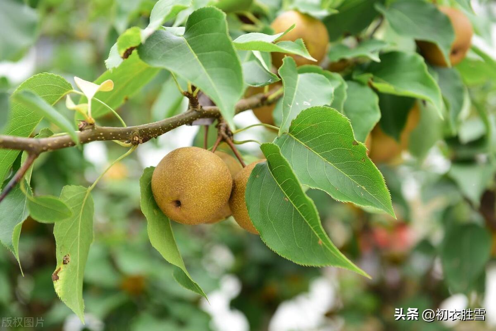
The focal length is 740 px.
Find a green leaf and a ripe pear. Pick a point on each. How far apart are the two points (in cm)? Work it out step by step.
Green leaf: at (72, 248), depth ~ 56.2 cm
Ripe pear: at (191, 184), depth ~ 53.7 cm
Gap in the image plane ~ 10.4 cm
Depth gap = 56.2 - 53.7 = 2.5 cm
Total distance = sqrt(gap in the image plane**2 + depth gap**2) = sqrt(10.4**2 + 2.5**2) = 10.7 cm
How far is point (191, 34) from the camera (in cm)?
52.2
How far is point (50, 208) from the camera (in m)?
0.494
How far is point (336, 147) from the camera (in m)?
0.533
